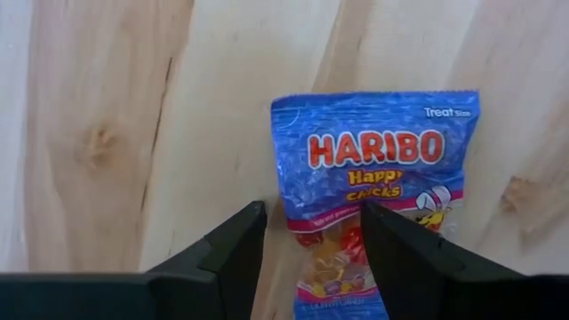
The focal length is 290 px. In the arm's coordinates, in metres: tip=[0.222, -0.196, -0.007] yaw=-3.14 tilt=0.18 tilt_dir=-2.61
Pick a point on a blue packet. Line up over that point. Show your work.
Blue packet: pixel (373, 186)
Spot straight below the gripper: (313, 212)
Offset right in the image: about 0.019 m
Offset up in the image: about 0.013 m
Image right, in the arm's axes = (cos(yaw), sin(yaw)) = (cos(-3.14), sin(-3.14)) = (-1.000, -0.002)
Image up, in the arm's axes = (-sin(yaw), cos(yaw)) = (0.002, -1.000)
Move = offset right * image right + offset up * image up = 0.019 * (-1.000, -0.002) + 0.013 * (0.002, -1.000) = (-0.019, -0.013) m
Target = tip + move = (0.222, -0.196) + (-0.019, -0.013) = (0.203, -0.209) m
Length of the move = sqrt((-0.019)^2 + (-0.013)^2) = 0.023 m
Lined up before moving (within 0.02 m)? 0.023 >= 0.02, so no
